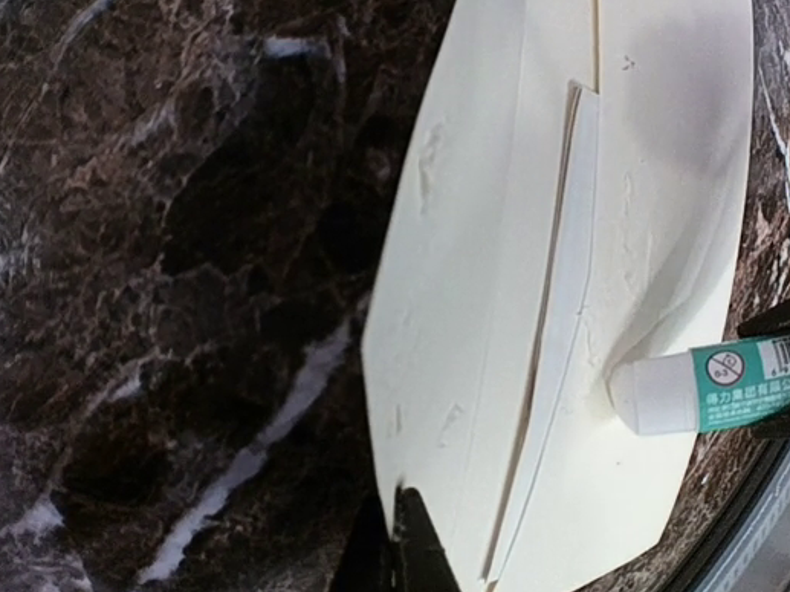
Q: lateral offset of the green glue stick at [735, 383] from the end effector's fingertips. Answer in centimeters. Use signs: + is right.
+8.4

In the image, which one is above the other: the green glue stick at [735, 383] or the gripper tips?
the green glue stick at [735, 383]

